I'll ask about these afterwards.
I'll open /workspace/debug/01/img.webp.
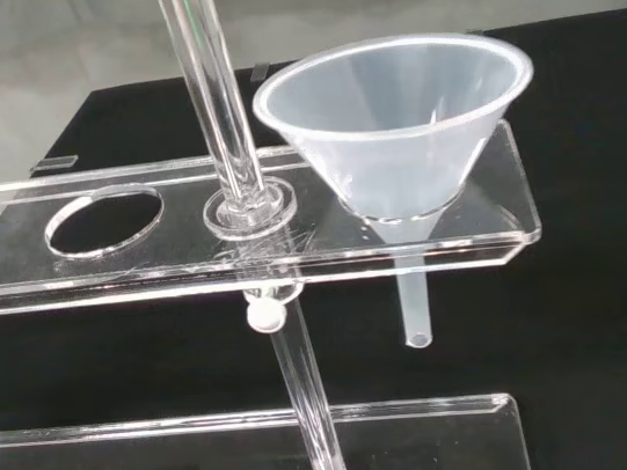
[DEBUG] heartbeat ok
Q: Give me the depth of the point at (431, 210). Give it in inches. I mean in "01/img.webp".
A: 9.5 inches
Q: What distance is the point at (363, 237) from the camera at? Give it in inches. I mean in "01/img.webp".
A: 9.4 inches
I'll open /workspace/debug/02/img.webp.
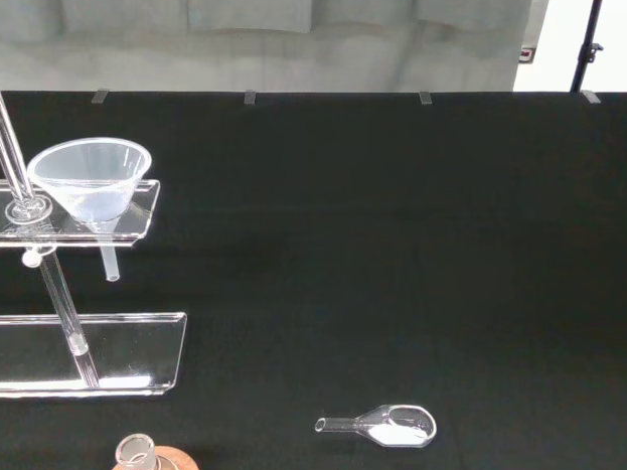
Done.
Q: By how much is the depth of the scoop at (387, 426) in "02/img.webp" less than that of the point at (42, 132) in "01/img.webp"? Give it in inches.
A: 24.0 inches
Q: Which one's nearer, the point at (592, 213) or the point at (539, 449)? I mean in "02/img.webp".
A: the point at (539, 449)
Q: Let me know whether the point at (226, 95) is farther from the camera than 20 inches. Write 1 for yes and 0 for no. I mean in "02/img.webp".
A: 1
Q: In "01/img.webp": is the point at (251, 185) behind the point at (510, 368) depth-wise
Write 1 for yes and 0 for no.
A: 0
